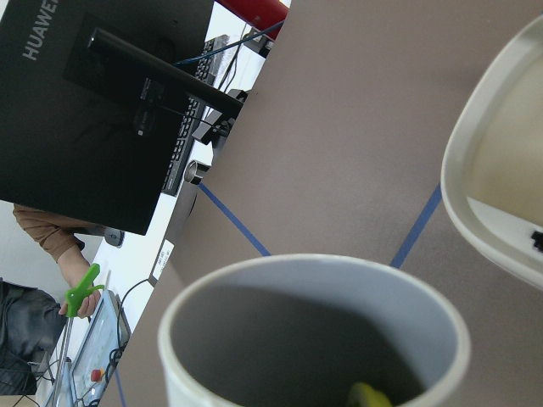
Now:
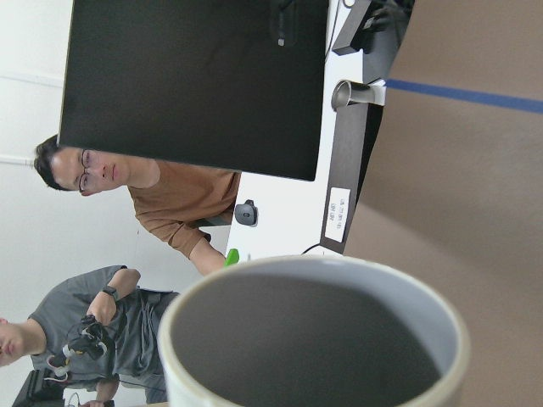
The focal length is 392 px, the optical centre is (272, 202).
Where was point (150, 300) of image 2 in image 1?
[10, 294]
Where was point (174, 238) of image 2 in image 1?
[46, 240]
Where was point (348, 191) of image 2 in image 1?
[173, 246]
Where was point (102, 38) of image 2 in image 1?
out of view
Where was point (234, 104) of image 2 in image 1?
[89, 173]
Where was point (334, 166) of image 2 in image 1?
[171, 225]
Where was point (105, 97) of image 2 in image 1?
out of view
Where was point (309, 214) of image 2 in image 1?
[157, 251]
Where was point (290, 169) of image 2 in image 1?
[126, 224]
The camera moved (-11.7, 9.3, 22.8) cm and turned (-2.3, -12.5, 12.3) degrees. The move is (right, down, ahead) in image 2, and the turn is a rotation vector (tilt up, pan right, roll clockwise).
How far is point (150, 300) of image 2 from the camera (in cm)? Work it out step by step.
Same point in image 1: (10, 294)
Lens distortion: small
With the camera's turn undone = (10, 294) rotated by (2.3, 12.5, -12.3) degrees = (141, 308)
Parallax in x = 141 - 150 = -9 px, too small to triangulate
Depth ~ 167.7 cm
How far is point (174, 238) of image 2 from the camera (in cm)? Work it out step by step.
Same point in image 1: (46, 240)
Lens distortion: small
With the camera's turn undone = (46, 240) rotated by (2.3, 12.5, -12.3) degrees = (159, 256)
Parallax in y = 256 - 238 = 18 px
Pixels from centre = 256 - 202 = 54 px
Depth = (focal length * move down - pixels from centre * move ahead) / parallax = (392 * 9.3 - 54 * 22.8) / 18 = (3645.6 - 1231.2) / 18 = 2414.4 / 18 = 134.1 cm
